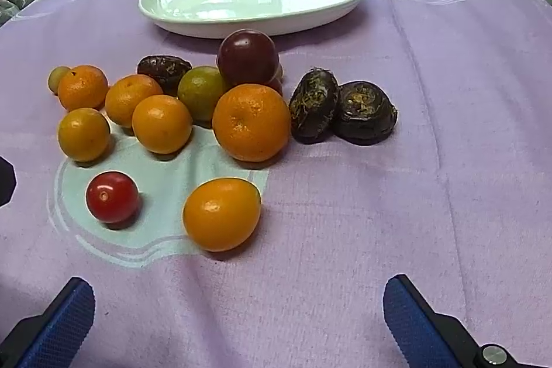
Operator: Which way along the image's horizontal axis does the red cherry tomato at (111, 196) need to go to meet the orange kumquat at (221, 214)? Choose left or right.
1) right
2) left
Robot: 1
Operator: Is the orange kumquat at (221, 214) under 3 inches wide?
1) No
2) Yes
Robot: 2
